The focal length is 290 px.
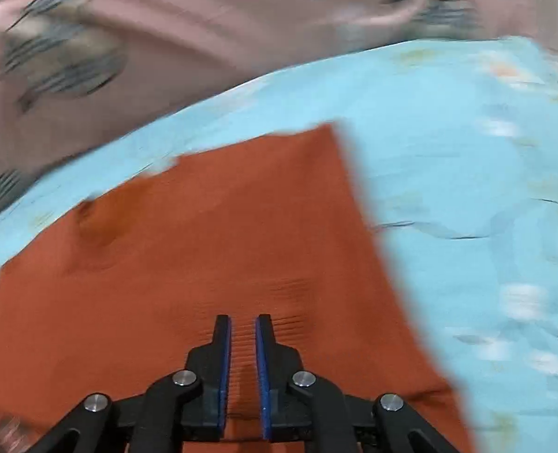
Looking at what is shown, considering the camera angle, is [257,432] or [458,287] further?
[458,287]

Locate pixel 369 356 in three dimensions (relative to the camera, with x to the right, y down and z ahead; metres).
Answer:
(0.054, 0.072, 0.146)

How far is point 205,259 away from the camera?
0.222m

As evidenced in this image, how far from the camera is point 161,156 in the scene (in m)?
0.335

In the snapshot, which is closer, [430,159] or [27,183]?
[430,159]

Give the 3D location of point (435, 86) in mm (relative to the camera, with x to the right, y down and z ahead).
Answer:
(188, -164, 273)

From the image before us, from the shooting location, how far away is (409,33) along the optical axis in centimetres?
32.6

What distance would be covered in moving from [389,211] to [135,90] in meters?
0.356

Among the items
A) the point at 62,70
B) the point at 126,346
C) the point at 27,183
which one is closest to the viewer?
the point at 126,346

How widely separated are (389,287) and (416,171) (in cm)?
10.7

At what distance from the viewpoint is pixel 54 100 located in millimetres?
299

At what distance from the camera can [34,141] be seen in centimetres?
33.4

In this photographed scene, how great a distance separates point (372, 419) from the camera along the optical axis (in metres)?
0.061

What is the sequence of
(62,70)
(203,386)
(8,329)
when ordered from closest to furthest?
(203,386) < (8,329) < (62,70)

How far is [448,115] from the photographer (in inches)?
9.62

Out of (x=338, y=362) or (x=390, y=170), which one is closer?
(x=338, y=362)

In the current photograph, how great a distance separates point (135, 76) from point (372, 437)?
1.410ft

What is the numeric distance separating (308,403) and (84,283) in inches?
10.74

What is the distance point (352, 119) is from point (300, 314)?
20.4 cm

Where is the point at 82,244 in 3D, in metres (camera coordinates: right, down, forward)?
(-0.217, 0.017, 0.266)

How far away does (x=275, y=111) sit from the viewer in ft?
1.032

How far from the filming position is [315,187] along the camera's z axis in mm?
222

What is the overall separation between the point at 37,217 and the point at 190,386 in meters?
0.456
